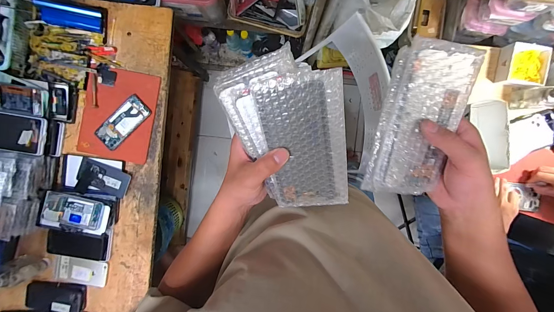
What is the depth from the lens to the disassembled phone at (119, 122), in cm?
69.2
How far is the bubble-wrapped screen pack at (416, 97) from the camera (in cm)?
28.9
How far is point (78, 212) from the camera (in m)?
0.662
